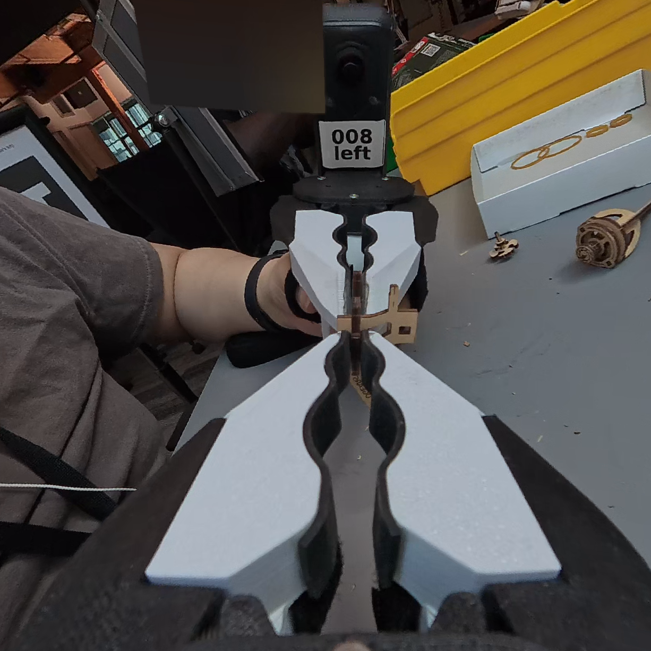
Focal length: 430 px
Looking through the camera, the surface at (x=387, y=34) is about 22.6 cm away.
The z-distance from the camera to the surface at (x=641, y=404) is 17.2 cm.
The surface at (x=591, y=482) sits 15.6 cm from the camera.
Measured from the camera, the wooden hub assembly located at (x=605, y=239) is 24.8 cm away.
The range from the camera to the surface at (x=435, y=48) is 84.3 cm.
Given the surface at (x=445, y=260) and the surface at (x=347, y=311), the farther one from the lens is the surface at (x=445, y=260).
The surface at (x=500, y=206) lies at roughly 34.7 cm from the camera.
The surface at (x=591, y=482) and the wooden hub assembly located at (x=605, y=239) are 15.8 cm apart.
